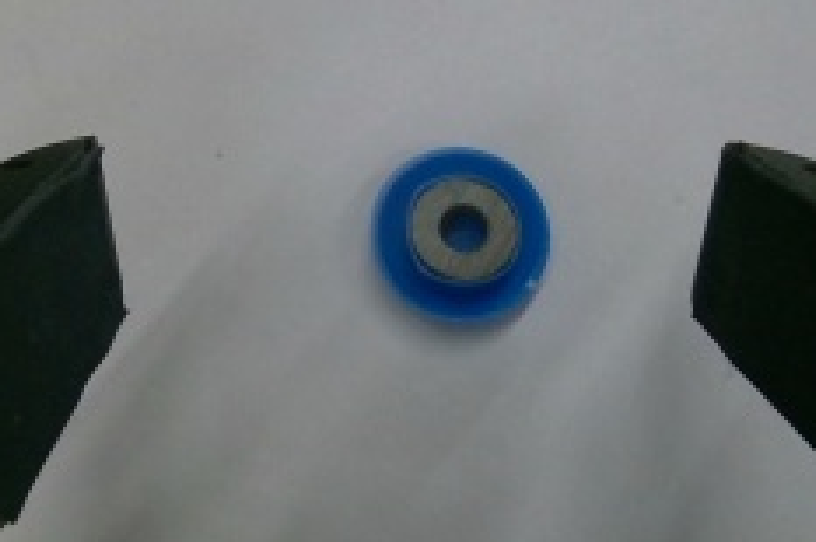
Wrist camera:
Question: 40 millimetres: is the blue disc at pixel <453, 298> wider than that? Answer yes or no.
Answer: no

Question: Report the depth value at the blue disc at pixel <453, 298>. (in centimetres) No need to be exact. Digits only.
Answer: 12

